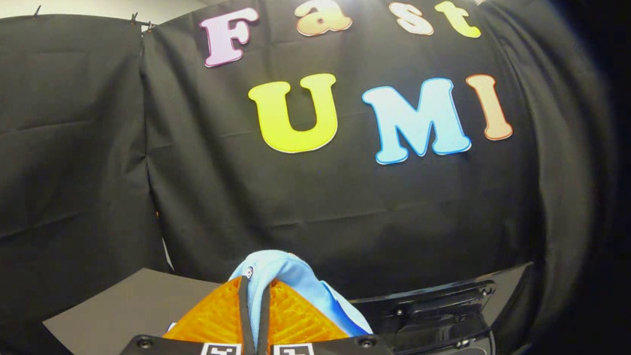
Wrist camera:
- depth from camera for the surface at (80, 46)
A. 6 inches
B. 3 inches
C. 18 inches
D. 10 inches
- C
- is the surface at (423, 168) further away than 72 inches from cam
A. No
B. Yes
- A
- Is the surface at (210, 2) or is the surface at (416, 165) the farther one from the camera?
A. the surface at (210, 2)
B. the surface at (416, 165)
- A
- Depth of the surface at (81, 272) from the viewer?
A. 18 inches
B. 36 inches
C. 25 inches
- A
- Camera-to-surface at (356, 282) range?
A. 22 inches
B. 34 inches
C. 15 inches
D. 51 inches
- B
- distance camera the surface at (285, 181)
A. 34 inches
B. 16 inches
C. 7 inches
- A
